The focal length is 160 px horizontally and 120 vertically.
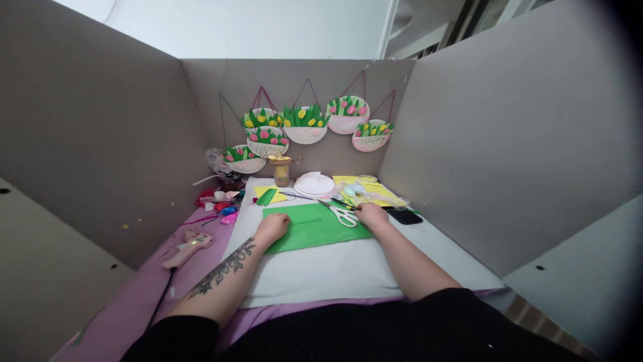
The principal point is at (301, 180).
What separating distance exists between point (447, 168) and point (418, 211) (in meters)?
0.204

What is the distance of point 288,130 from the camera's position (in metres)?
0.600

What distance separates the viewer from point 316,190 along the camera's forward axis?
2.235 feet

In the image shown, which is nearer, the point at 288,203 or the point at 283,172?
the point at 288,203

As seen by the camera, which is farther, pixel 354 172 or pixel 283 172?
pixel 354 172

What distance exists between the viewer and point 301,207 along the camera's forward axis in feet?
1.902

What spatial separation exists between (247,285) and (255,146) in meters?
0.597

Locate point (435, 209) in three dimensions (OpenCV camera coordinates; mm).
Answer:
(411, 116, 483)

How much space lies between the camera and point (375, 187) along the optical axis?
0.720 meters

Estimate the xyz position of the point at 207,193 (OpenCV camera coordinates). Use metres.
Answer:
(-0.360, 0.061, 0.610)

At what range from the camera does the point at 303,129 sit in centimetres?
61.0

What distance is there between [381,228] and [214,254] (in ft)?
1.371

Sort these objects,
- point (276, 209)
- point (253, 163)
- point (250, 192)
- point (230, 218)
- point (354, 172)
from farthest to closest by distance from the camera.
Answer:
point (354, 172) > point (253, 163) > point (250, 192) > point (276, 209) > point (230, 218)

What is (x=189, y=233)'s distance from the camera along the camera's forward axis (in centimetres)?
43.3

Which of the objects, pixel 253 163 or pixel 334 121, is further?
pixel 253 163

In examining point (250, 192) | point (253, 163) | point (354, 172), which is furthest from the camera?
point (354, 172)

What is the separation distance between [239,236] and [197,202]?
0.859 feet

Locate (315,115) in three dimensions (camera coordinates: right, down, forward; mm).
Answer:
(54, -333, 598)

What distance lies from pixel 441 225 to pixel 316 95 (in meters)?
0.688

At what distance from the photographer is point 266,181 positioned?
761 millimetres

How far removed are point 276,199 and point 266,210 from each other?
0.291 feet

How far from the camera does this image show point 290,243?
1.362 ft

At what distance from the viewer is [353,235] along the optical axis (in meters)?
0.447
